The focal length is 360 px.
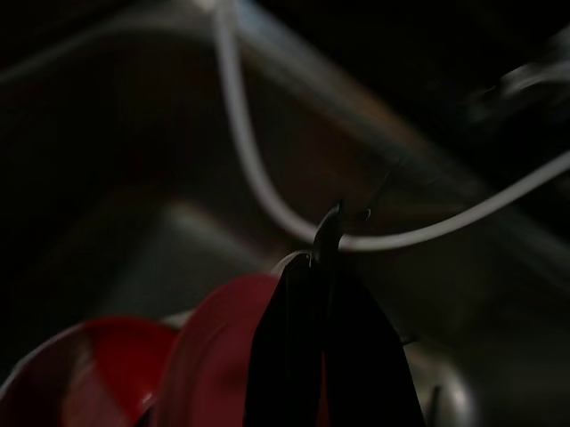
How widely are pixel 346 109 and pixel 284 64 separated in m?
0.051

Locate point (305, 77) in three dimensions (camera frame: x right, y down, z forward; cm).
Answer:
(1.4, -8.8, 24.1)

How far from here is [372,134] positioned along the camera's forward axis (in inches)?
9.66

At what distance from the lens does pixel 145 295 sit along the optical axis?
0.326 meters

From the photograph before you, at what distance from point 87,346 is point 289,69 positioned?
0.727 ft

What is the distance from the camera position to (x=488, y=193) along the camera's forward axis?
0.245 metres

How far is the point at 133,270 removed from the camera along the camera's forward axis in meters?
0.330

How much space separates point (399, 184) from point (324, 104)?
0.257 ft

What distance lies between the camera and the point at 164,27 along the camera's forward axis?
0.229m

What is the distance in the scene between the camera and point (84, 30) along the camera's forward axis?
20.7cm

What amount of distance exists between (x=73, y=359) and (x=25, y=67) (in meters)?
0.177

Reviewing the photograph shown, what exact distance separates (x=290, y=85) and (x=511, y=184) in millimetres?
162

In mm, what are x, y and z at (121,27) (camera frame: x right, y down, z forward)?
(-100, -112, 220)

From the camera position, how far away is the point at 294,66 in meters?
0.239

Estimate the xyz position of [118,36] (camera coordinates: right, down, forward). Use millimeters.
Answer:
(-103, -107, 221)

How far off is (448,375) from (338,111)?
0.282m

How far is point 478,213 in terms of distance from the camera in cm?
23.2

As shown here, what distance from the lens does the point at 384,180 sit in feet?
0.852
